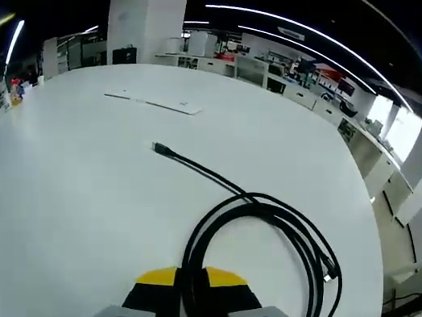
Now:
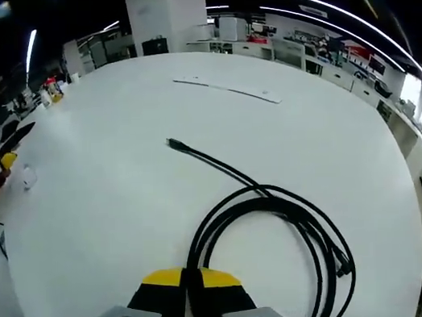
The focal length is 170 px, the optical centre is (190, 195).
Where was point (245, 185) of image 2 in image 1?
moved
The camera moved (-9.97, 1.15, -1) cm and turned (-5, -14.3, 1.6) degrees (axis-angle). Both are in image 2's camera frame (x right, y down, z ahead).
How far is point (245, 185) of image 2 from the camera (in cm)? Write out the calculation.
Same point in image 1: it moved, so can't triangulate
Depth ≈ 18.1 cm
